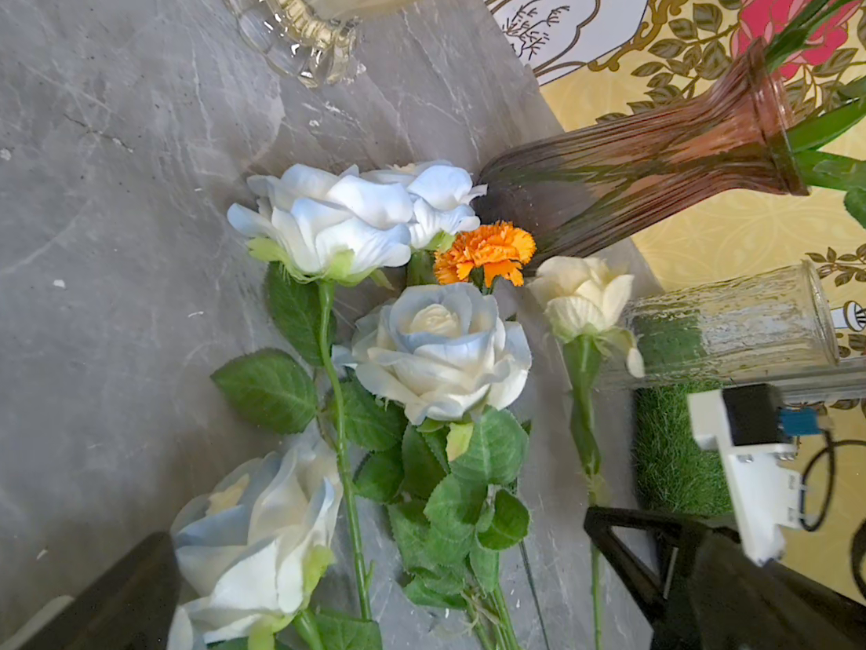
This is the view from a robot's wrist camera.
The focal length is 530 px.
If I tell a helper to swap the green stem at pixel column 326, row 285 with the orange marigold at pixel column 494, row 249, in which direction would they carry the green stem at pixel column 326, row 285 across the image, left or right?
Right.
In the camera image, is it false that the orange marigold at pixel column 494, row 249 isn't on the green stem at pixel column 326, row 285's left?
No.
